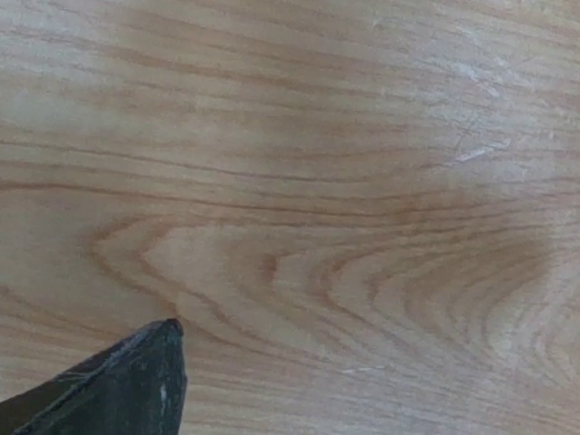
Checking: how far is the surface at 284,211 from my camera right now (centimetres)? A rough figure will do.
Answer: It's about 15 cm away.
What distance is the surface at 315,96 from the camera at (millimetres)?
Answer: Looks like 150 mm.
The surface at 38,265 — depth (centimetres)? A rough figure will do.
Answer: Roughly 15 cm from the viewpoint.
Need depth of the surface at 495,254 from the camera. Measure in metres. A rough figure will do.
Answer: About 0.16 m.
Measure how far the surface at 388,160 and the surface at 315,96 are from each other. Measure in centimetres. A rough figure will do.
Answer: roughly 2 cm
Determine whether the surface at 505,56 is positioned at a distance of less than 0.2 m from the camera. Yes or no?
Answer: yes
